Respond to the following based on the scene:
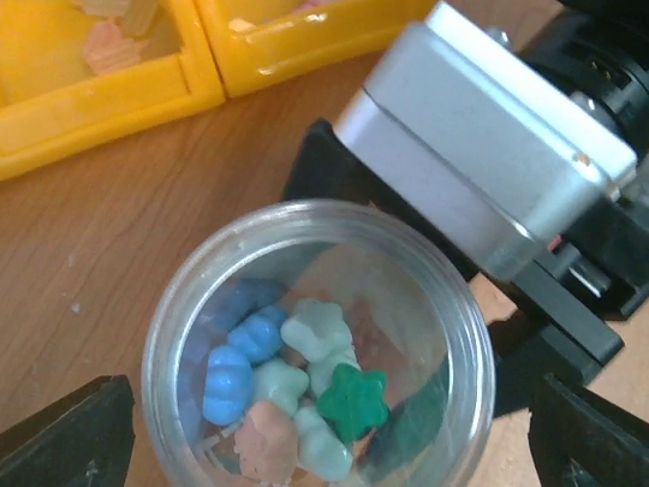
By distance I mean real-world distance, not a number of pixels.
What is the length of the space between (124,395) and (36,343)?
0.516 ft

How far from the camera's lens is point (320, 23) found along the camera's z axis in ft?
0.765

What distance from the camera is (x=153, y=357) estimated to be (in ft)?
0.292

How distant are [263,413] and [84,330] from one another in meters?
0.122

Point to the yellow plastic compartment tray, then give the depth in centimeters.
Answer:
(94, 114), 21.7 centimeters

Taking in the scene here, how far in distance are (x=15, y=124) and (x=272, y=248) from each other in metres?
0.174

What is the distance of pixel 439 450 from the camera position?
0.308 ft

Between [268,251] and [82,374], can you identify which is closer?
[268,251]

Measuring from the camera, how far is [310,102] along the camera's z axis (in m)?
0.268

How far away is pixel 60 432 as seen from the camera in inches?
2.84

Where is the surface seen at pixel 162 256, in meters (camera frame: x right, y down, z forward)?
(-0.080, 0.006, 0.234)

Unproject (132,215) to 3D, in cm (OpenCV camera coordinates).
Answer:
(-9.8, -1.4, 24.1)

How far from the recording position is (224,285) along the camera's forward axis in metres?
0.097

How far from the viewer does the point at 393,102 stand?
0.255 ft

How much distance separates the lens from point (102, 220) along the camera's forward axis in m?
0.239

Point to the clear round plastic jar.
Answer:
(315, 361)

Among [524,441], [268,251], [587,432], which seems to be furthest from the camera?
[524,441]

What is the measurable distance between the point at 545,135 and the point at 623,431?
45 millimetres

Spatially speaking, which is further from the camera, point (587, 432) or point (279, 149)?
point (279, 149)
